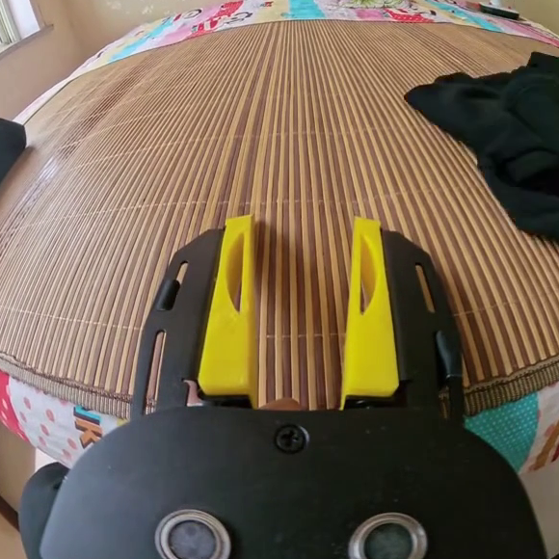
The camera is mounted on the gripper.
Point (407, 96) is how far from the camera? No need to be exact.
approximately 24 centimetres
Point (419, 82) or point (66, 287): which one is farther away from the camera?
point (419, 82)
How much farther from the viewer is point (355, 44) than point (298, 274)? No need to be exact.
approximately 22 centimetres
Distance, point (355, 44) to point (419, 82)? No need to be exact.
approximately 22 centimetres
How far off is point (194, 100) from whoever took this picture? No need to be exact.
approximately 32 centimetres
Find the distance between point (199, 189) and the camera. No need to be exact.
approximately 22 centimetres
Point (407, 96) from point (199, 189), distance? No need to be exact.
approximately 25 centimetres
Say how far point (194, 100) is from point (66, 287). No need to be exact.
approximately 30 centimetres
